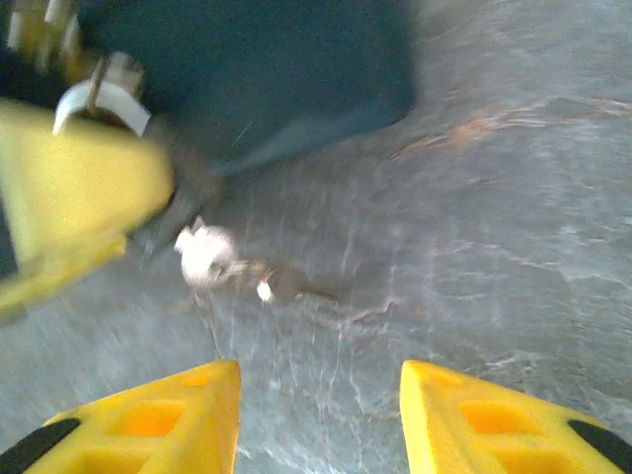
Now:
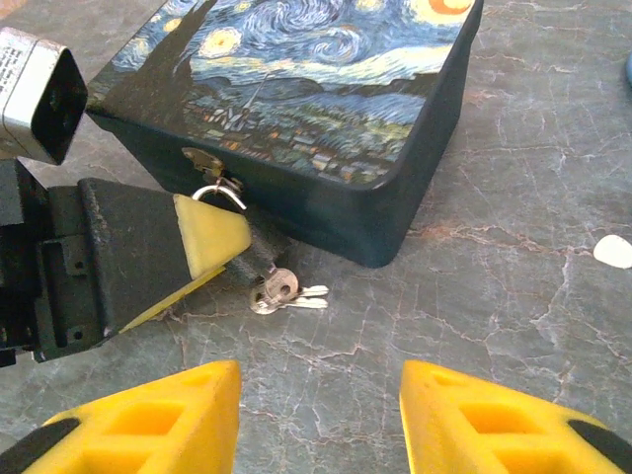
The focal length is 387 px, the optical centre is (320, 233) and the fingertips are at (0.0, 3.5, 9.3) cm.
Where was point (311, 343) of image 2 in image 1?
[336, 306]
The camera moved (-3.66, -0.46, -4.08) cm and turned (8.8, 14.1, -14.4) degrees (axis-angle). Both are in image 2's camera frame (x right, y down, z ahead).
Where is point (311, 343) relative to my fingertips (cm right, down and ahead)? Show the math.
Same point in image 1: (336, 306)
Lens distortion: small
Without the rotation = (336, 306) rotated by (-8.8, -14.1, 14.4) degrees = (211, 362)
Disparity in x = 211 - 311 = -100 px
Pixels from centre = 211 - 320 = -109 px
Depth = (focal length * move right - pixels from centre * move ahead) / disparity = (387 * (-3.66) - (-109) * (-4.08)) / (-100) = (-1416.42 - 444.72) / (-100) = -1861.14 / (-100) = 18.6 cm
Right of the camera = (x - centre x) * depth / focal length = (311 - 320) * 18.6 / 387 = -0.4 cm
Down from the camera = (y - centre y) * depth / focal length = (343 - 233) * 18.6 / 387 = 5.3 cm
From the fingertips = (right, down, depth) - fingertips = (-0.4, 5.3, 18.6) - (0.0, 3.5, 9.3) = (-0.4, 1.8, 9.3) cm
Between the fingers? no
